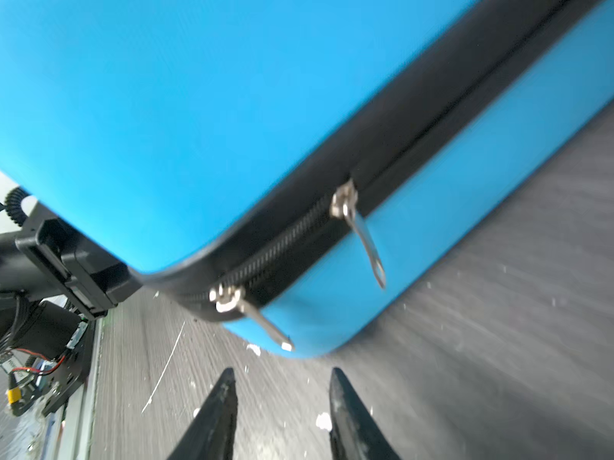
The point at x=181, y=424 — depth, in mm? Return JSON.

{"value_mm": 189}

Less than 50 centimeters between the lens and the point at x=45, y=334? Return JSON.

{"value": true}

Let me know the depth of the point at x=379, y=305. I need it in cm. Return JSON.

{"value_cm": 15.8}

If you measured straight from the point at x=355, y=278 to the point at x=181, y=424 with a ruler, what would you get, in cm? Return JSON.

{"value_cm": 17.7}

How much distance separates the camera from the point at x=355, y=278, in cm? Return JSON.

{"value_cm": 13.1}

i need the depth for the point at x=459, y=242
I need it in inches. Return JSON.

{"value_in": 6.8}

